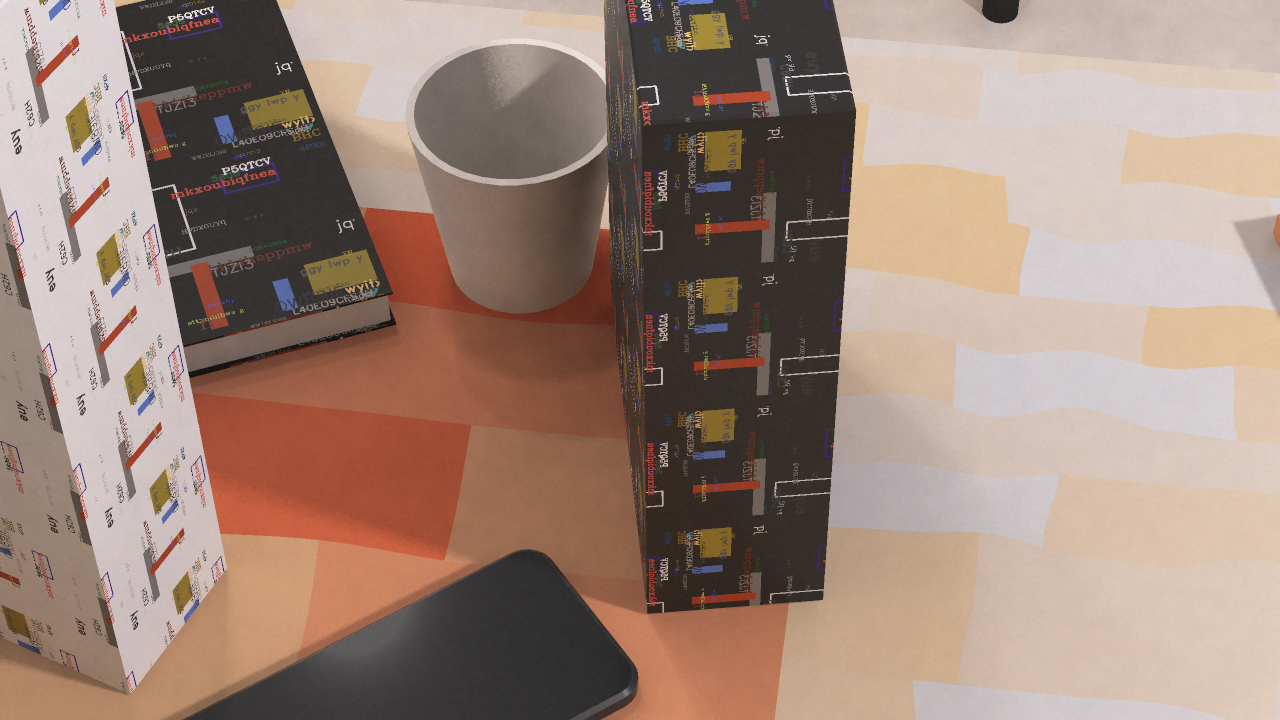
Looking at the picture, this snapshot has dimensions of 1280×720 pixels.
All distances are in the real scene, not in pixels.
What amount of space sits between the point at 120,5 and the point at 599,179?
0.264 meters

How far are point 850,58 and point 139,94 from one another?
278mm

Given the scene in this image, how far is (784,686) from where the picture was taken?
878 mm

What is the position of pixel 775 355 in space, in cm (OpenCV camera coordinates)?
(4.0, -0.1, 80.7)

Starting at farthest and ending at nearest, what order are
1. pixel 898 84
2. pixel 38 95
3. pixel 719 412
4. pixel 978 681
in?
pixel 898 84 > pixel 978 681 > pixel 719 412 > pixel 38 95

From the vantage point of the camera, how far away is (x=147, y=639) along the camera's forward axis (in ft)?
2.869

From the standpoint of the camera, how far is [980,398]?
3.148 feet

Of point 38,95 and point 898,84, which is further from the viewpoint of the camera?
point 898,84

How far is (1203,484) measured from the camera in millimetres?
932

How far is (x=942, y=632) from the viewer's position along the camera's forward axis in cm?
89.2

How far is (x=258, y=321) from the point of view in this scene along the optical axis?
96.4 cm

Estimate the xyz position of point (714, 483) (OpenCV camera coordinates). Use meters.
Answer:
(0.023, 0.039, 0.849)

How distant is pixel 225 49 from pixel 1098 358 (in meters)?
0.358

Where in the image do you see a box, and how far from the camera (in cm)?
(728, 287), 78.4 cm

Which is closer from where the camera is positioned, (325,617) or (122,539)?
(122,539)

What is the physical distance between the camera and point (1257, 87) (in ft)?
3.498

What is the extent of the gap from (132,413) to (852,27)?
137.2 centimetres

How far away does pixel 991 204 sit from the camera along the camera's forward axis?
3.360ft
